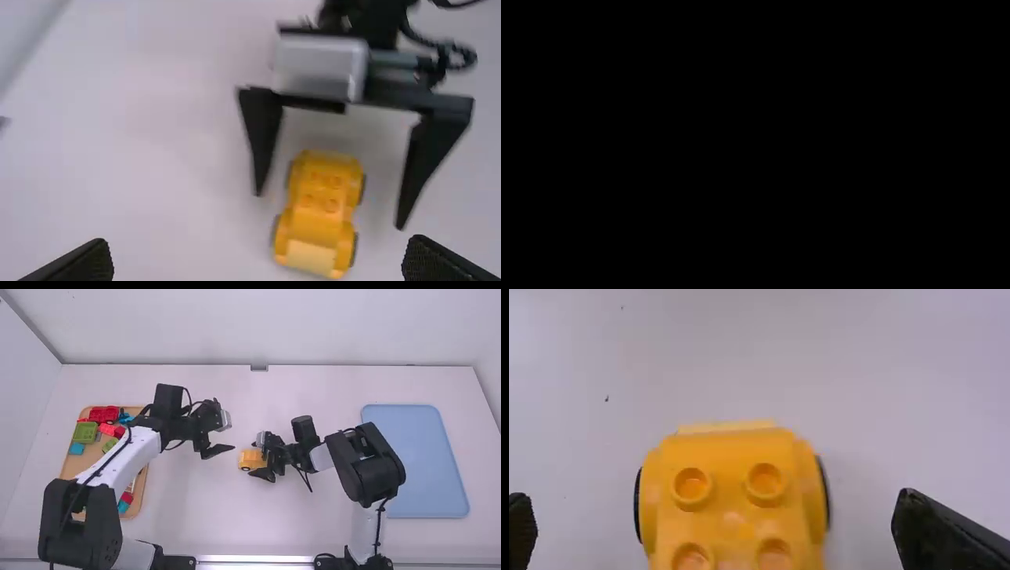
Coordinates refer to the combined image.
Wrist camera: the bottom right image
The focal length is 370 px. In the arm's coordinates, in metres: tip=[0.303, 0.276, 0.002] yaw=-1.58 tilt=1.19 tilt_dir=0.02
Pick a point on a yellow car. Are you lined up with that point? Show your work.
Yellow car: at (732, 529)
Spot straight below the gripper: (712, 512)
Offset right in the image ≈ 0.005 m
Offset up in the image ≈ -0.009 m
Image right, in the arm's axes = (cos(yaw), sin(yaw)) = (cos(-1.58), sin(-1.58)) = (-0.009, -1.000)
Image up, in the arm's axes = (-sin(yaw), cos(yaw)) = (1.000, -0.009)
Move = offset right × image right + offset up × image up = 0.005 × (-0.009, -1.000) + (-0.009) × (1.000, -0.009) = (-0.009, -0.005) m
Goal = tip + move = (0.303, 0.276) + (-0.009, -0.005) = (0.294, 0.271) m
Length of the move = √((-0.009)² + (-0.005)²) = 0.010 m
Lined up (within 0.02 m)? 0.010 < 0.02, so yes
